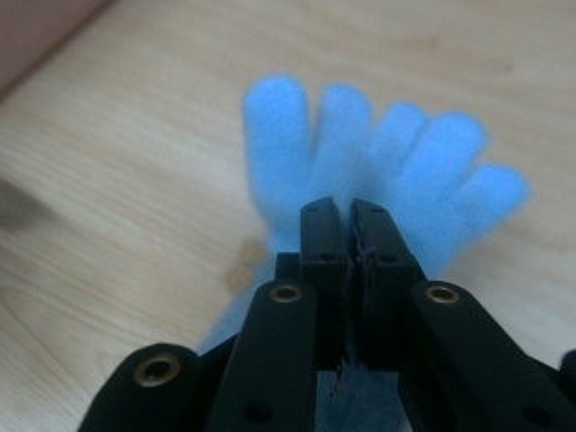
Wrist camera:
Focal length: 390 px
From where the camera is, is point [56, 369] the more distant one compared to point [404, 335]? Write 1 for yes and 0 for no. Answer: 1
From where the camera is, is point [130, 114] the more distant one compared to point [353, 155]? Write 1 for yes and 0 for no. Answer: 1
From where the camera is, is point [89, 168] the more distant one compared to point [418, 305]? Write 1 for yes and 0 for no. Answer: 1
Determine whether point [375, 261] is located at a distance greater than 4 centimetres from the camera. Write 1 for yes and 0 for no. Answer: 1
